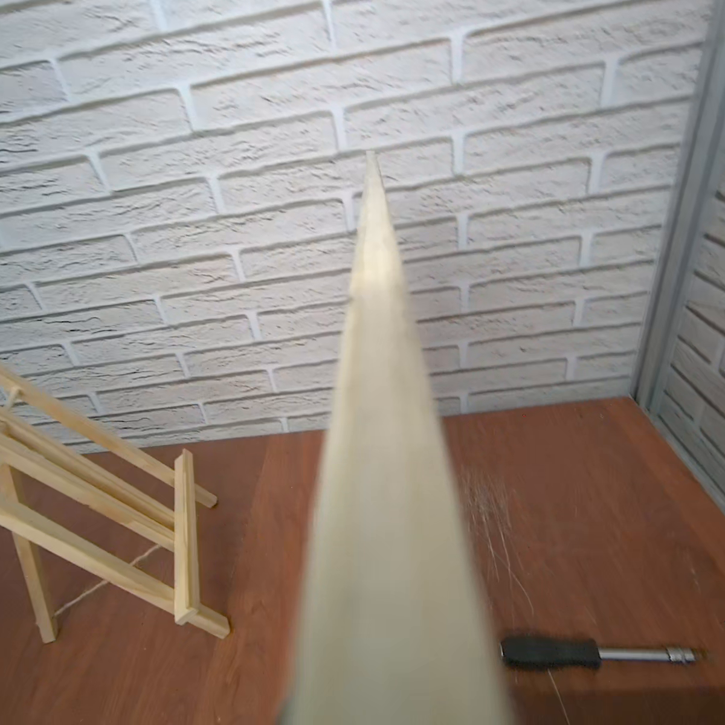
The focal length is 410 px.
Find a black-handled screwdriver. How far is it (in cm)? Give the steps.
Location: (529, 653)
Edge pixels: (501, 652), (698, 652)
Size in the image = 698 - 501 = 197 px
Actual size: about 18.2 cm
Depth = focal length * actual size / size in the image = 410 * 18.2 / 197 = 37.9 cm
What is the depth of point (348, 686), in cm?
6.2
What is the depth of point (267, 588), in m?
0.476
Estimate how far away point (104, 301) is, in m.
0.566
